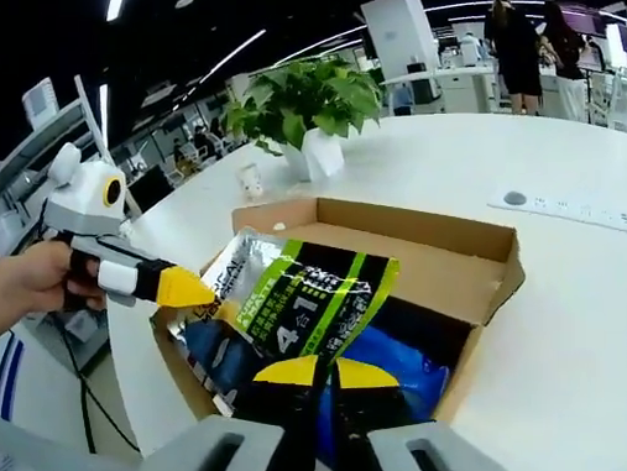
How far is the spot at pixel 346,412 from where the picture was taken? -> 6.4 cm
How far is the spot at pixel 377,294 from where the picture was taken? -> 12.4 cm
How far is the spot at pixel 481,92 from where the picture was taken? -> 225.2 cm
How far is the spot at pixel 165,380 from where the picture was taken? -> 28.3 cm
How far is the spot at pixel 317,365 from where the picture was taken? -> 9.8 cm
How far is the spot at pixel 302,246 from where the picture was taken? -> 17.6 cm
